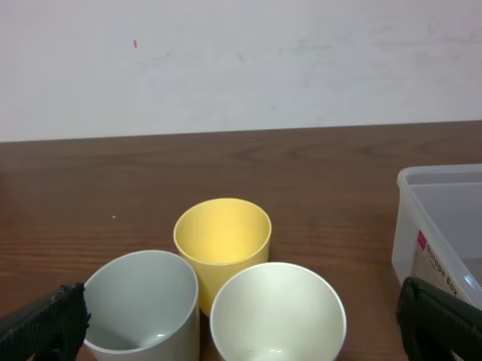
Measured along the approach axis, the fingertips are short of the container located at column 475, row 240 by 7.1 inches.
From the hand's current position, the container is to the right.
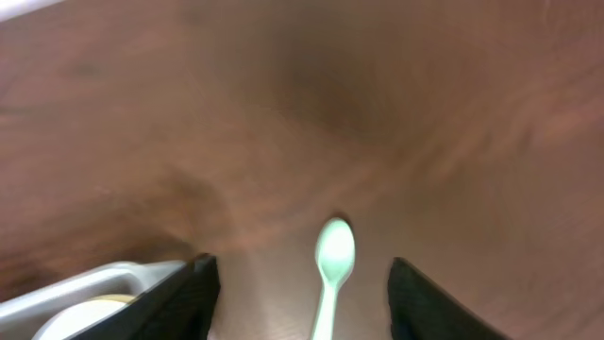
Measured along the approach axis, the fingertips are short of the spoon by 5.9 inches.
From the hand's current position, the spoon is to the right.
